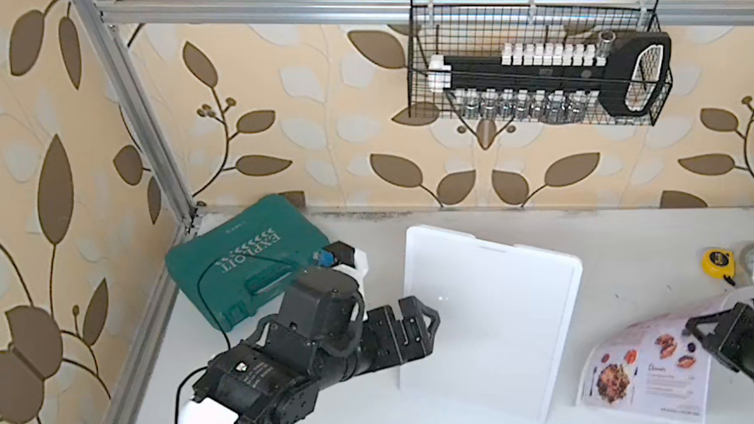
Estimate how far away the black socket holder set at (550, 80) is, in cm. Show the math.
Edges: (550, 42), (550, 117)
Real size ≈ 10.4 cm
Apparent size = 117 - 42 = 75 px
Focal length ≈ 630 px
Distance from the camera = focal length * real size / apparent size = 630 * 10.4 / 75 = 87.4 cm
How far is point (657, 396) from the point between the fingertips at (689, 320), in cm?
10.8
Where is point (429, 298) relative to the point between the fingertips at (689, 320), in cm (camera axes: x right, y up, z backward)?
-34.3, 2.5, -10.3
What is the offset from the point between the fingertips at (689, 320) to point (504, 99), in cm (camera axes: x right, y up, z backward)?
-23.6, 30.9, -7.1
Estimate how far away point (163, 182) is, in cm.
119.0
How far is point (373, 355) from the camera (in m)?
0.66
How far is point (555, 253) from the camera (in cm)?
77.3
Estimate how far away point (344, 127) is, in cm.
111.8
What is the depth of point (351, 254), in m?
0.70
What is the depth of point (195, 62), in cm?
102.0
